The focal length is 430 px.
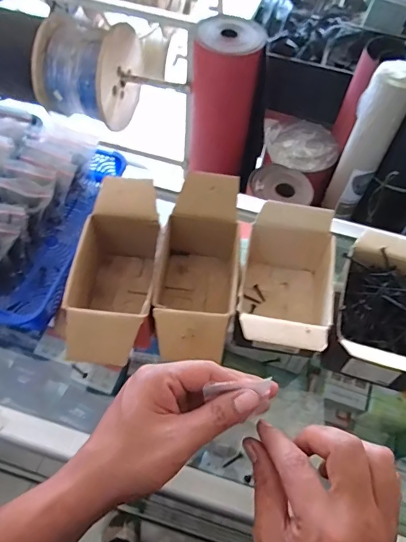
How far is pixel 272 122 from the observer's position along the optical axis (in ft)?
5.137

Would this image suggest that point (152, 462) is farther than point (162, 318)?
No

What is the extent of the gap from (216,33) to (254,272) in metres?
1.011

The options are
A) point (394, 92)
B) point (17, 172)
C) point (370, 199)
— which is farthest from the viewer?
point (370, 199)

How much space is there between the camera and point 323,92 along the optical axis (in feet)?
5.206

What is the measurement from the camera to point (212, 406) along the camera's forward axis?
30.7 cm

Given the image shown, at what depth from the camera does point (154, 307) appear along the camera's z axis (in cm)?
42.4

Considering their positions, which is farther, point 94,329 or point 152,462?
point 94,329

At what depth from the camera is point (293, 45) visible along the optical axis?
1.449 metres

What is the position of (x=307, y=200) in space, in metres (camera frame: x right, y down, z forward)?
(0.337, -0.228, 1.377)

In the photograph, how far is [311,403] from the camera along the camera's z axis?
1.483ft

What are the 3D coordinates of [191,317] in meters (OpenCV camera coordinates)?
(-0.011, 0.046, 0.418)

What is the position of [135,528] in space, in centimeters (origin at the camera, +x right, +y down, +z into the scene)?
(-20.2, 77.0, 127.5)

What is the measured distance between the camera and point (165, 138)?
2103mm

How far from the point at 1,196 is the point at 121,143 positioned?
142.2 cm

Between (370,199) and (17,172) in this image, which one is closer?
(17,172)

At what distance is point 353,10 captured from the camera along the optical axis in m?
1.832

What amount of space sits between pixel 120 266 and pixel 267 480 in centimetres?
31.2

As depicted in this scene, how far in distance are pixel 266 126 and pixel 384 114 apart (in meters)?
0.481

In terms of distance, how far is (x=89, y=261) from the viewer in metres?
0.492

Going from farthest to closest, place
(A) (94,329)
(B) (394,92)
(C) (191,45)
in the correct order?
(C) (191,45)
(B) (394,92)
(A) (94,329)

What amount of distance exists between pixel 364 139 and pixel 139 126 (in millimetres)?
1123

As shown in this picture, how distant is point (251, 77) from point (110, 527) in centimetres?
142.3
